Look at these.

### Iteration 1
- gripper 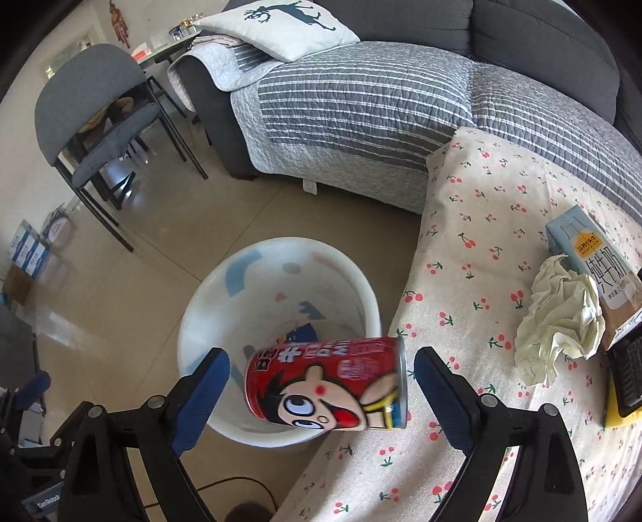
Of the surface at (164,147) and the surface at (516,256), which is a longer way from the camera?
the surface at (164,147)
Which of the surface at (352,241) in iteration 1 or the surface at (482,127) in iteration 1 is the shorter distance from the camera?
the surface at (482,127) in iteration 1

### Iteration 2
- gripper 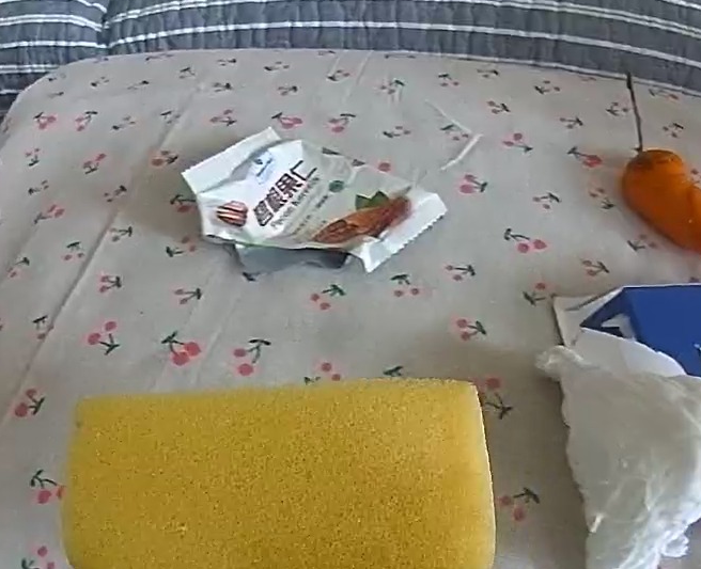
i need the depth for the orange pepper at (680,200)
10.6 in
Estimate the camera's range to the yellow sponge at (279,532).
4.2 in
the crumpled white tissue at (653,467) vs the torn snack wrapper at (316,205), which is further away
the torn snack wrapper

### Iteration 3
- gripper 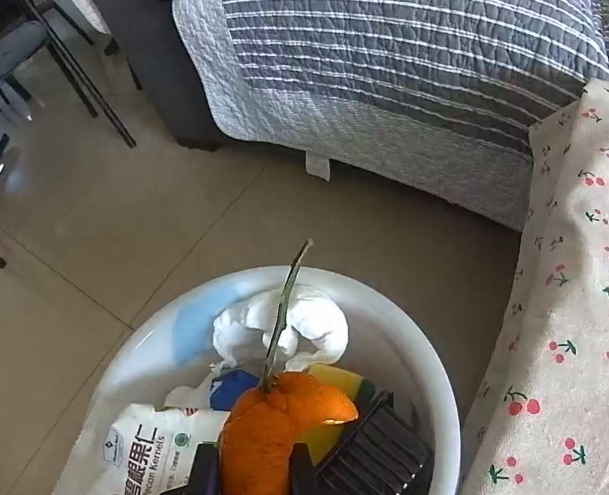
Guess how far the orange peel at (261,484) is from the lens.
3.6 in
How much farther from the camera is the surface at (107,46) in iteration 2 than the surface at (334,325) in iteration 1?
3.3 in
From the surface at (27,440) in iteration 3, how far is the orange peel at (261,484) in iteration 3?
25.4 in

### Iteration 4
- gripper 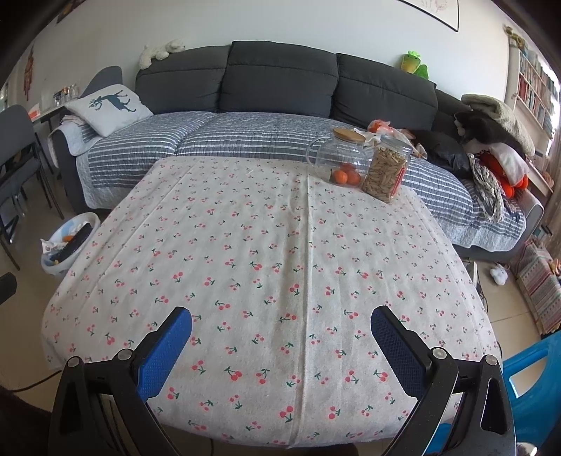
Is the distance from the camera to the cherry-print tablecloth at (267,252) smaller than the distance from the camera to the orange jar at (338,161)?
yep
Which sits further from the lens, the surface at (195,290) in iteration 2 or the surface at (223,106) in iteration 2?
the surface at (223,106) in iteration 2
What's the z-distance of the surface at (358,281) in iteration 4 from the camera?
11.3 in
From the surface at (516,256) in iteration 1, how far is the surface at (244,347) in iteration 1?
12.6 in
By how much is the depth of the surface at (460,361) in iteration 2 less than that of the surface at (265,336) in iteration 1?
3.7 in
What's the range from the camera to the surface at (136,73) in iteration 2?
15.7 in
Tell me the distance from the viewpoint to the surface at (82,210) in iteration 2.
12.4 in
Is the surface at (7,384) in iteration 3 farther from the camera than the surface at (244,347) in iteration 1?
yep
